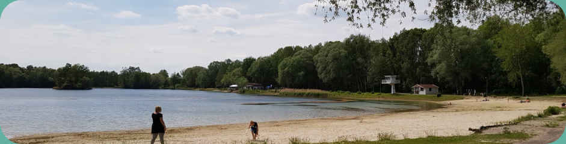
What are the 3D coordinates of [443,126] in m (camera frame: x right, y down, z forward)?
(8.76, 2.98, 20.66)

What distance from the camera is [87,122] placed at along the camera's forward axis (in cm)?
2995

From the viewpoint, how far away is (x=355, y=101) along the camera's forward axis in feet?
216

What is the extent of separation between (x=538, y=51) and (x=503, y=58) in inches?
250

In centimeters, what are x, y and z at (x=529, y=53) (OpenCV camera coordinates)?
(3994, -293, 6150)

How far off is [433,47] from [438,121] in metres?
51.5

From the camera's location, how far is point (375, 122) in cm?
2623

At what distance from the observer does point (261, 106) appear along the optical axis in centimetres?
5234

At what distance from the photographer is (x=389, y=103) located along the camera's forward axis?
58.7m

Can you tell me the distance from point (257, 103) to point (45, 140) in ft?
131

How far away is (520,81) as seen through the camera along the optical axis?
65.1 meters

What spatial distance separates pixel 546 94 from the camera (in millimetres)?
59594

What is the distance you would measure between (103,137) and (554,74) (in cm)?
6283

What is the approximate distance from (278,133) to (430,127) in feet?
27.1

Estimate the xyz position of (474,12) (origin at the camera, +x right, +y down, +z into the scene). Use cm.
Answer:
(642, -199, 1267)

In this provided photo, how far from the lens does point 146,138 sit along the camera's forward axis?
19.1 m

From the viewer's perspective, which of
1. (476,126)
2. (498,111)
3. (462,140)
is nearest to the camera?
(462,140)

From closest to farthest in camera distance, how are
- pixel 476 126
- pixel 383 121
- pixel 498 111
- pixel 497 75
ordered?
pixel 476 126 → pixel 383 121 → pixel 498 111 → pixel 497 75

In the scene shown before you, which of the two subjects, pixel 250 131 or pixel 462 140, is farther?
pixel 250 131

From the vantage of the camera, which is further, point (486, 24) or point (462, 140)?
point (486, 24)

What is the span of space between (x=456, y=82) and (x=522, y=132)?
6023 cm

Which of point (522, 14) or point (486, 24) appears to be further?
point (486, 24)

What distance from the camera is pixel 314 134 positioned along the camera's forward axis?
1933cm
